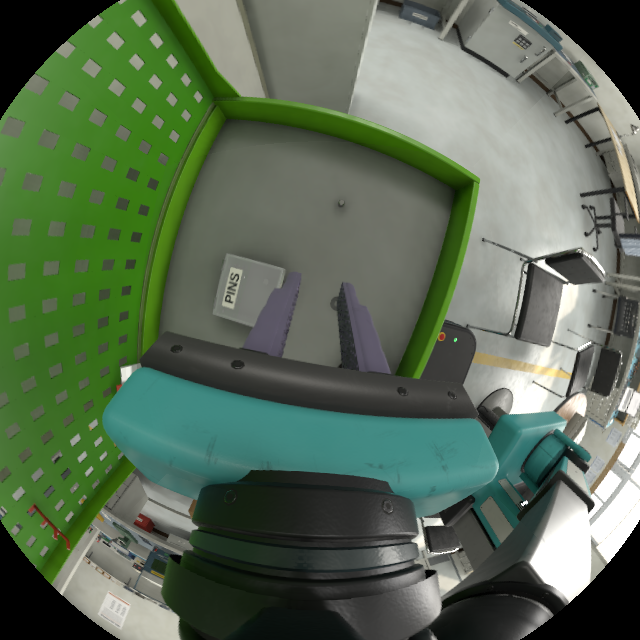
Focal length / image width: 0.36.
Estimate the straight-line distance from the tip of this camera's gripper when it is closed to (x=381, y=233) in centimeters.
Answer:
20.6

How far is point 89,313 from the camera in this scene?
189 millimetres

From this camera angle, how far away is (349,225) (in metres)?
0.342

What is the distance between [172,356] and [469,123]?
85.47 inches

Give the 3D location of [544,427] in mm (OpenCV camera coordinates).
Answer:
(605, 290, 346)

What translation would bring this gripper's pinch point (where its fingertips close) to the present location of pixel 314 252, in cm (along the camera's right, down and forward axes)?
(-0.8, -7.9, 14.3)

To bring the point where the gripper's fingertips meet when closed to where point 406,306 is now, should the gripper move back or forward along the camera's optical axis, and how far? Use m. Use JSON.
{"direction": "forward", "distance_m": 0.164}

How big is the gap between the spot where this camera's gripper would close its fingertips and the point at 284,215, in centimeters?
19.9

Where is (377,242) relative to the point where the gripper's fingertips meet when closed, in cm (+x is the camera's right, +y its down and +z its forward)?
(9.4, -9.8, 14.2)

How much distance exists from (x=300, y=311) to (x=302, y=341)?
0.051m

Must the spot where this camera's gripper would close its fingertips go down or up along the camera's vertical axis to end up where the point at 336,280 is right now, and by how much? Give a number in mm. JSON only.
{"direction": "up", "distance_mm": 35}

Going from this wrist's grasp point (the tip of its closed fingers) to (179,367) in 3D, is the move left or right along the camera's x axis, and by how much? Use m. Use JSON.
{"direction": "left", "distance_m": 0.045}

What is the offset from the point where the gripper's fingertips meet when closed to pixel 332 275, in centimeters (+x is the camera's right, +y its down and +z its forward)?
(2.0, -4.3, 15.2)

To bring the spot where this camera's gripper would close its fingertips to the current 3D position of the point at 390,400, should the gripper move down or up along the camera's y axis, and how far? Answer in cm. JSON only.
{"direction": "down", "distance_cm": 5.5}

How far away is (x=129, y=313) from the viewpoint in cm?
27.9

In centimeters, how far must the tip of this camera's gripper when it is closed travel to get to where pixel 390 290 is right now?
19.9

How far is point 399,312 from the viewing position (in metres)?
0.373

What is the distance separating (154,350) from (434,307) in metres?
0.363

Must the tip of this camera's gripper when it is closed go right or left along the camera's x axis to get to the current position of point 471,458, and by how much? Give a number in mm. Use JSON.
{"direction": "right", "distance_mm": 48}

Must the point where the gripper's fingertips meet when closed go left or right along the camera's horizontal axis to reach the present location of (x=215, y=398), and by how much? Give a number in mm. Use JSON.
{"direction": "left", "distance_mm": 29}
